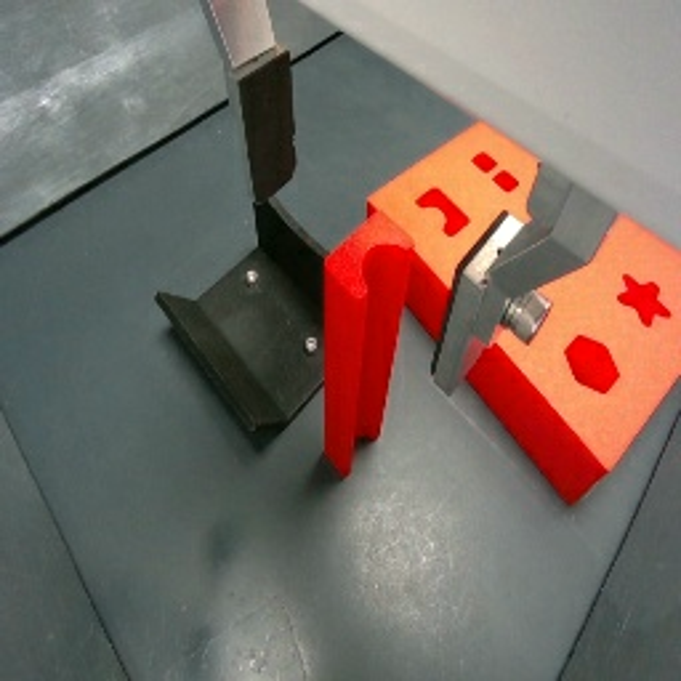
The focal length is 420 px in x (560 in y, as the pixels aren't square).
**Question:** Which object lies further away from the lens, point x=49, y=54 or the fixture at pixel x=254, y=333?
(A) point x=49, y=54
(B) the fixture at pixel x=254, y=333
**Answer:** A

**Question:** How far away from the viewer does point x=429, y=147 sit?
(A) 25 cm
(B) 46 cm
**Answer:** B

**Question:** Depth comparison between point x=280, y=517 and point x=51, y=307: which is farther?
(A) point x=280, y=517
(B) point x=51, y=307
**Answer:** B

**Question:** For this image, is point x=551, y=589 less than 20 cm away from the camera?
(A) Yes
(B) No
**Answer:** B

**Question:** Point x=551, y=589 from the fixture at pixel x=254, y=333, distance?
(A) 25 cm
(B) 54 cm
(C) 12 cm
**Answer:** A

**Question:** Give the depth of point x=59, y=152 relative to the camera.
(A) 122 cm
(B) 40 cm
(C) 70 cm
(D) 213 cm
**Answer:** B

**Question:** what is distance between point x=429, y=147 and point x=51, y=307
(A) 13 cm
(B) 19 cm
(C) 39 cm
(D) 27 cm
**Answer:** C

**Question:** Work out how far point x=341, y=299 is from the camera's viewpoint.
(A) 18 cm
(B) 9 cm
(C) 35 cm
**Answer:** A

